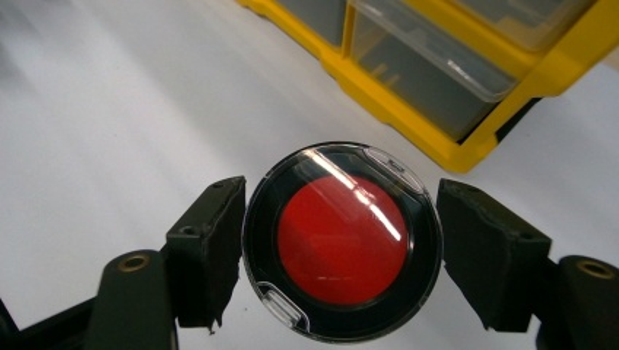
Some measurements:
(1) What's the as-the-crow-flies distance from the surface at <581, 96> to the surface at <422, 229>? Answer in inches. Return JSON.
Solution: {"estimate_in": 12.1}
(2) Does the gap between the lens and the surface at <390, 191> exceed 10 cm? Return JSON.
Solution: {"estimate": false}
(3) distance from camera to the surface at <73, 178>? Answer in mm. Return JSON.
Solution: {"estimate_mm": 261}
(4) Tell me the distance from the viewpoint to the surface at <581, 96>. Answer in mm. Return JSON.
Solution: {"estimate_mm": 281}
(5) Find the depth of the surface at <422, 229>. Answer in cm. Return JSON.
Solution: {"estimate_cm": 8.0}
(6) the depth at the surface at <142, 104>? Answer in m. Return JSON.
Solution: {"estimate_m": 0.285}
